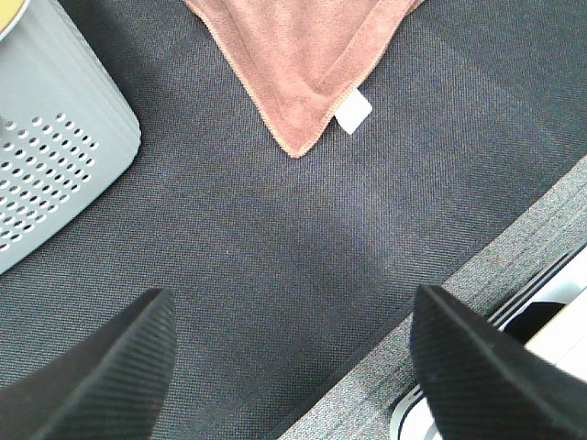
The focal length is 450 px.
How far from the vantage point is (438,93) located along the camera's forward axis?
0.364m

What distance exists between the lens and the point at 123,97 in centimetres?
35.0

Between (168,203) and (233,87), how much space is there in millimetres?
112

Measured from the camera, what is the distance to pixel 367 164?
34.8 centimetres

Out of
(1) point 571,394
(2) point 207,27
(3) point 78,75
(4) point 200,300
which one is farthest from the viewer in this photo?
(2) point 207,27

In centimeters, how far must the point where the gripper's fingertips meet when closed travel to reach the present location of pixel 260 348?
20.6

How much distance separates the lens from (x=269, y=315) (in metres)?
0.319

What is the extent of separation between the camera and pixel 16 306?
1.111 ft

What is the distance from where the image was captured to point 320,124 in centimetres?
34.6

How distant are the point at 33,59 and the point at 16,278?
18.6cm

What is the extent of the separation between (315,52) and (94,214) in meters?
0.221

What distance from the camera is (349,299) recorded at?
319 millimetres

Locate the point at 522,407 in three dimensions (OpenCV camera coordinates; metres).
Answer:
(0.035, 0.032, 0.069)

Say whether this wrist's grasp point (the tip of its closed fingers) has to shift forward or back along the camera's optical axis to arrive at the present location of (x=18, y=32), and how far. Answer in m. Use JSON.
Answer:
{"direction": "forward", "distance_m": 0.102}

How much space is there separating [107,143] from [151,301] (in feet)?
0.804

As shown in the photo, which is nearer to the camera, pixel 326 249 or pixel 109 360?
pixel 109 360

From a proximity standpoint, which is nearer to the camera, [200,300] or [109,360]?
[109,360]

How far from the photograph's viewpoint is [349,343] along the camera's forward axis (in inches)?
12.29

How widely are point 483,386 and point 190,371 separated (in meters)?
0.265

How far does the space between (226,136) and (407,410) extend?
49.1 cm

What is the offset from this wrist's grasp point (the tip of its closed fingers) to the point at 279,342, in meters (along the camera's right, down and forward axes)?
(-0.009, 0.067, 0.192)

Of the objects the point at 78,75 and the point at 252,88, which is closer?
the point at 78,75

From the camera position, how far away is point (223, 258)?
33.5 cm

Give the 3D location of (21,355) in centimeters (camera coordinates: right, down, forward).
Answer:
(-19.3, 11.1, 32.6)

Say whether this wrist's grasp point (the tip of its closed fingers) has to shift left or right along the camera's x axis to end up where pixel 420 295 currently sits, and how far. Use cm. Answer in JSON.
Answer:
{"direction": "right", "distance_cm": 3.3}

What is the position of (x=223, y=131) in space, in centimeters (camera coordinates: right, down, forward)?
(-5.6, -5.6, 36.9)

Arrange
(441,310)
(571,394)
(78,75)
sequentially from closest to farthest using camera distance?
(571,394), (441,310), (78,75)
